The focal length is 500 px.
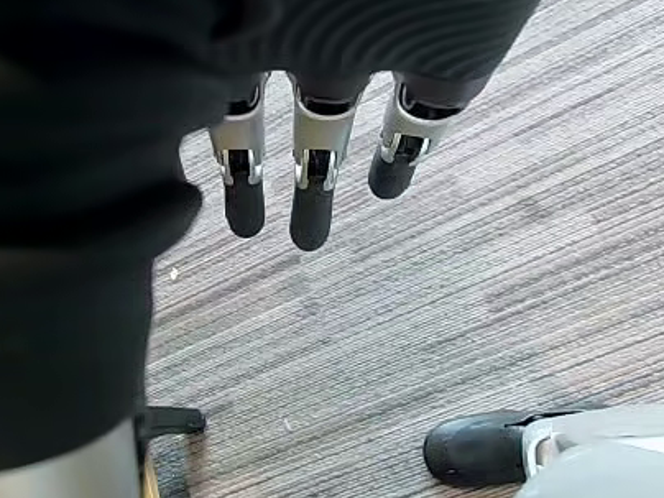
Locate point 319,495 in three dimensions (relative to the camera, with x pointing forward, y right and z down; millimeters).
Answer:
(520, -13, 258)

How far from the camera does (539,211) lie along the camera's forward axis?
1.794 ft

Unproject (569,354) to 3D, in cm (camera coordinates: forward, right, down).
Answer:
(50.3, 22.5, 10.1)

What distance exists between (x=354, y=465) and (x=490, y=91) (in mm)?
447

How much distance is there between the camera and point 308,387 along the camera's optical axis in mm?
553

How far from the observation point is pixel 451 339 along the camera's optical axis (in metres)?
0.53

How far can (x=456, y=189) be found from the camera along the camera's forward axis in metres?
0.58

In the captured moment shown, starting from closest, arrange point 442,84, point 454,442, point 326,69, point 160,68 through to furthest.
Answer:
point 160,68 < point 326,69 < point 442,84 < point 454,442

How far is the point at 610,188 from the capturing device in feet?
1.76

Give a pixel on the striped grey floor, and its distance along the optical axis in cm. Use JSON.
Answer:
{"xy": [584, 165], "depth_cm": 55.0}

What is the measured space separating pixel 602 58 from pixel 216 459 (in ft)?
2.04

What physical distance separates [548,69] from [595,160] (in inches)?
4.81

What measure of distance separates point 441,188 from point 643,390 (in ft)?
0.89

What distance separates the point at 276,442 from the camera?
0.54 m

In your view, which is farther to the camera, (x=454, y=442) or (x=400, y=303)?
(x=400, y=303)

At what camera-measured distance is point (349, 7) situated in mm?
64

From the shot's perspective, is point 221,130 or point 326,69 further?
point 221,130

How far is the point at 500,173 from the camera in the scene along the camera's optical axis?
1.869ft
